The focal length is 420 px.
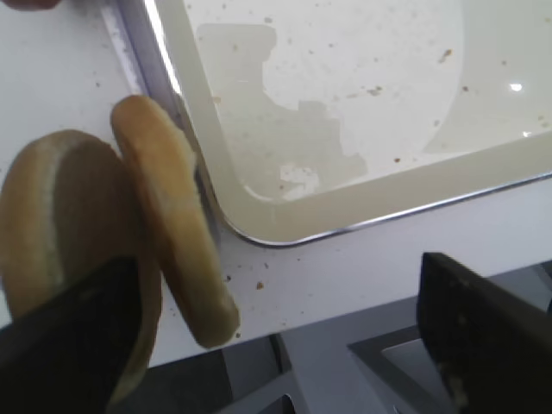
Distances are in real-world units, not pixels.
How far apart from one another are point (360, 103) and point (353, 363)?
0.343 m

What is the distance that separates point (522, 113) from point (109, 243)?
0.600 ft

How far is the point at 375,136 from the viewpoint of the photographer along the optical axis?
19.2 centimetres

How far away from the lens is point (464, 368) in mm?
83

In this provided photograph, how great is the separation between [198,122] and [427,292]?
0.114 meters

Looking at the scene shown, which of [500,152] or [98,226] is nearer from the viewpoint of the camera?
[98,226]

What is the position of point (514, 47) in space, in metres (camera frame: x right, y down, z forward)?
(0.103, -0.061, 0.185)

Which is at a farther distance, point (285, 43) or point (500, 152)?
point (500, 152)

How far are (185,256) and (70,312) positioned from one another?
0.107 ft

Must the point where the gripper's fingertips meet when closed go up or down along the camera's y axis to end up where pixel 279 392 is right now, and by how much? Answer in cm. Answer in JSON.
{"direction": "down", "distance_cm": 16.7}

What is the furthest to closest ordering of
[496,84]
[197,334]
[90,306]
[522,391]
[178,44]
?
[496,84] → [178,44] → [197,334] → [90,306] → [522,391]

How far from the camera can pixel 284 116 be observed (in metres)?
0.185

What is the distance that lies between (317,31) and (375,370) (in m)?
0.329

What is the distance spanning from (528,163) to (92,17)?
19.2 cm

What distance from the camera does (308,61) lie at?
0.179m

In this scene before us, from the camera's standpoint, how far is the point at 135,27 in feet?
0.557

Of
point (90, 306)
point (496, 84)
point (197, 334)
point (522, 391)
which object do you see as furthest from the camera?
point (496, 84)

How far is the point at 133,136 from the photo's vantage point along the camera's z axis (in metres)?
0.120

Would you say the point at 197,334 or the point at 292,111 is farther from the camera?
the point at 292,111

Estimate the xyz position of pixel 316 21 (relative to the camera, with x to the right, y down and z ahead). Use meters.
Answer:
(0.016, -0.068, 0.174)

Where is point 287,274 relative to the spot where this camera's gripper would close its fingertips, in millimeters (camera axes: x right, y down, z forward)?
(4, 16, 91)

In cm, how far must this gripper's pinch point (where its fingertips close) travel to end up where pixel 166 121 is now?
5.8

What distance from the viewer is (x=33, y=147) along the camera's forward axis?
119mm

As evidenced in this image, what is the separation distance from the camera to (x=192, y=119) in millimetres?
172

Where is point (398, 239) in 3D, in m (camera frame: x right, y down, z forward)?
(0.060, 0.026, 0.211)

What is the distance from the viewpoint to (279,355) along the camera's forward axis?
0.513 m

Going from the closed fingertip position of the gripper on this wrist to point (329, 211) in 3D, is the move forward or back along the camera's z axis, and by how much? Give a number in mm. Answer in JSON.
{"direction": "forward", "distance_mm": 66}
